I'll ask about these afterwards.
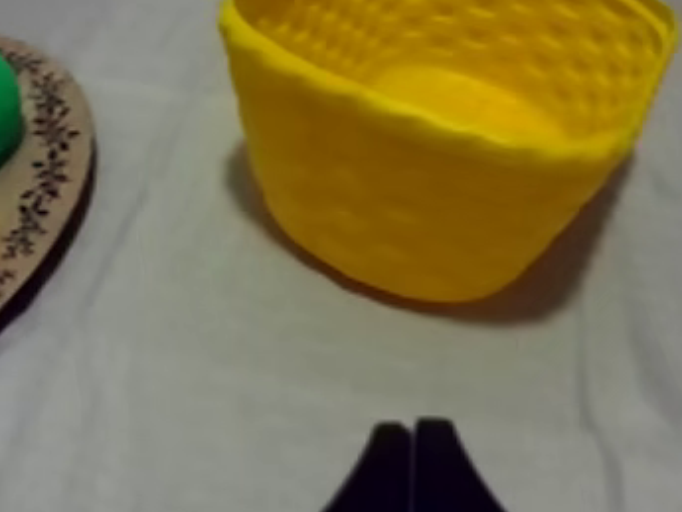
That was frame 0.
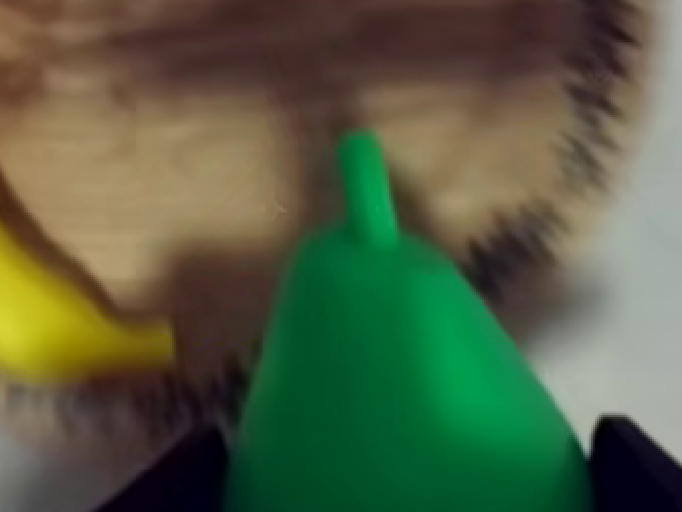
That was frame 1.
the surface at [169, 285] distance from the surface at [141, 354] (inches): 1
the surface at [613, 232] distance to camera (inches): 10
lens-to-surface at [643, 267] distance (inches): 10
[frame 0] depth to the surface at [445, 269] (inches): 12
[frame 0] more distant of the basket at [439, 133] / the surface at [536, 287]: surface at [536, 287]
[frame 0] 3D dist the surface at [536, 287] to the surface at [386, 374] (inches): 4
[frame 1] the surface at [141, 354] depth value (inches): 8
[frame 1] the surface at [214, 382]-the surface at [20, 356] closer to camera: surface at [20, 356]
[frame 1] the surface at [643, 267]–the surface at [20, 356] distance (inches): 8
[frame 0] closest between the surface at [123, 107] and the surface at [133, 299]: surface at [133, 299]
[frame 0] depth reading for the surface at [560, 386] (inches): 12
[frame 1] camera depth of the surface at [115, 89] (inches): 9
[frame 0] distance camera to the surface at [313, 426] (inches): 11
